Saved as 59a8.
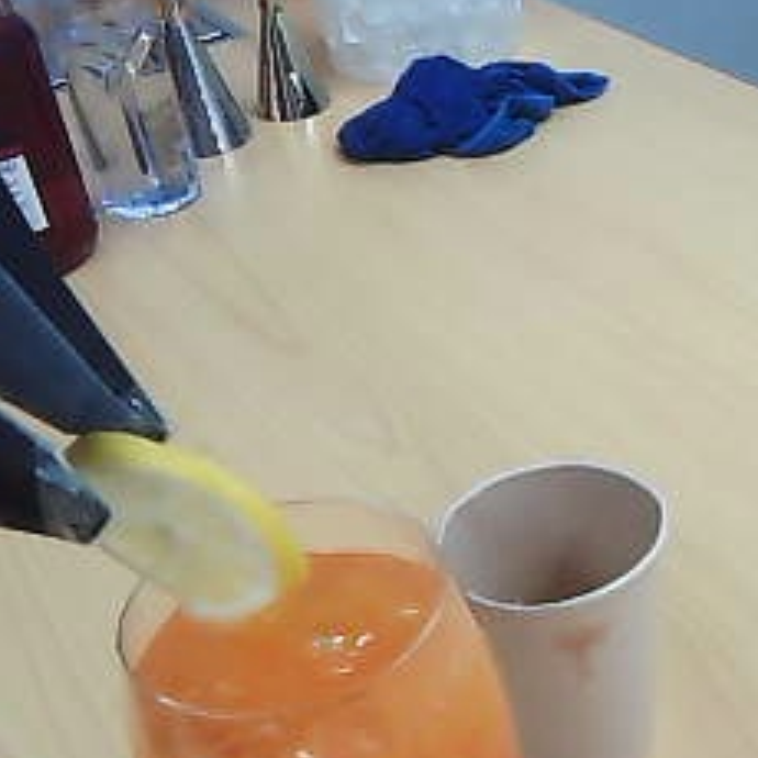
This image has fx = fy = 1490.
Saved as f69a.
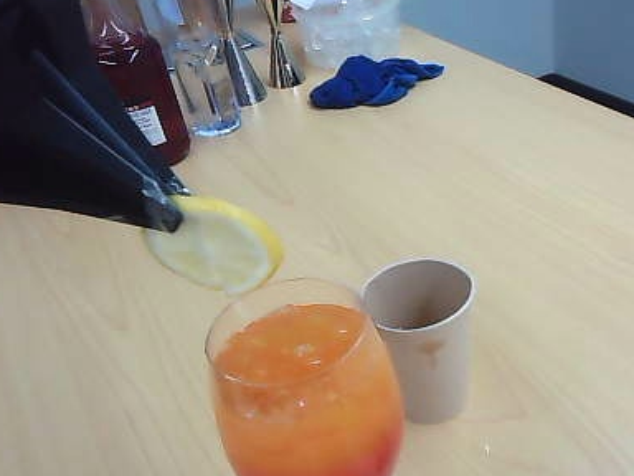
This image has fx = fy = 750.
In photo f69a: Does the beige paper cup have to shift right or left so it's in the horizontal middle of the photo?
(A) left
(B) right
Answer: (A)
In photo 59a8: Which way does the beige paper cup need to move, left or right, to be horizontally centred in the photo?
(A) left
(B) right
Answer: (A)
